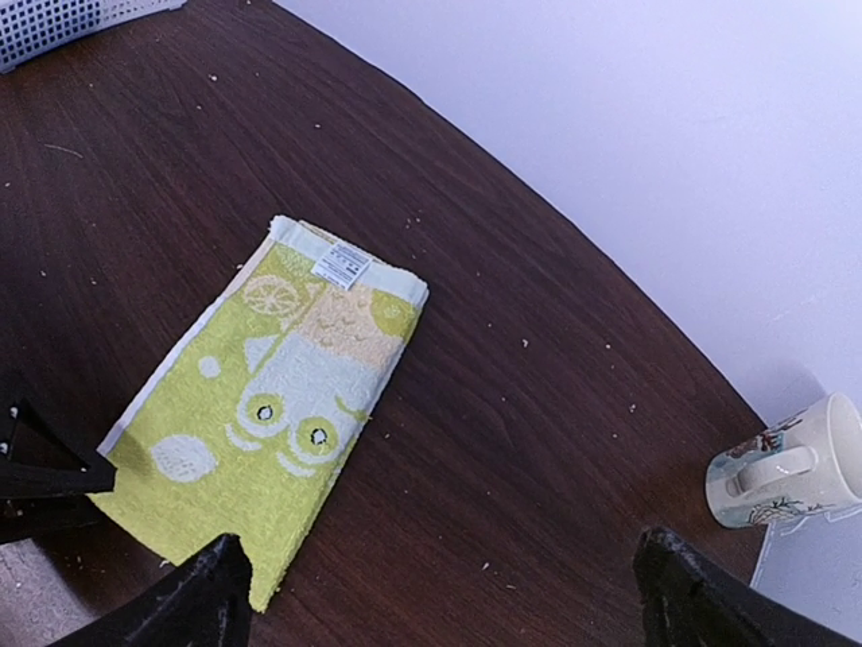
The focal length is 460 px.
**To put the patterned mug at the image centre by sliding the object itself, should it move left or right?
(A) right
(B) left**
(B) left

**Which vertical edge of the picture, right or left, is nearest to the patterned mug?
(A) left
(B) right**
(B) right

